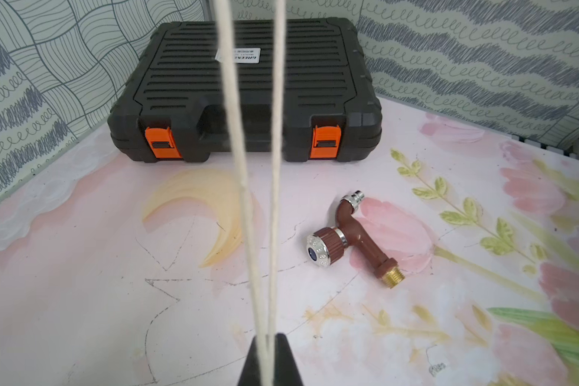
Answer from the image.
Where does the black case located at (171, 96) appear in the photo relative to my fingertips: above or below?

above

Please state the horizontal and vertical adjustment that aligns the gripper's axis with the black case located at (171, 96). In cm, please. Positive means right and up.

-13.5, +6.0

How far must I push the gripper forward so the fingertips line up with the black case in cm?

31.0

